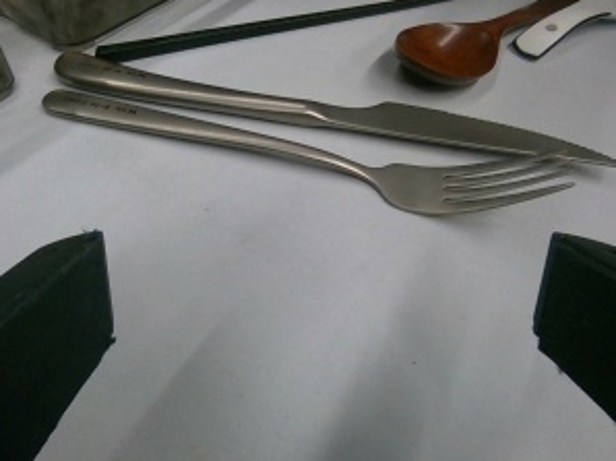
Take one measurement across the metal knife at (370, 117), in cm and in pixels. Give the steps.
True size ≈ 22.6 cm
Edges: (57, 68), (606, 155)
Apparent size = √((606 - 57)² + (155 - 68)²) = 556 px
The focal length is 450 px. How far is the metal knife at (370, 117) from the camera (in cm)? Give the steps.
Depth = focal length · true size / apparent size = 450 · 22.6 / 556 = 18.3 cm
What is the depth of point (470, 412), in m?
0.122
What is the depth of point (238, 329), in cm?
13.0
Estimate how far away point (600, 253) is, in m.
0.074
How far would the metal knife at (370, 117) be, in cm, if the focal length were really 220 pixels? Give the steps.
Depth = focal length · true size / apparent size = 220 · 22.6 / 556 = 8.9 cm
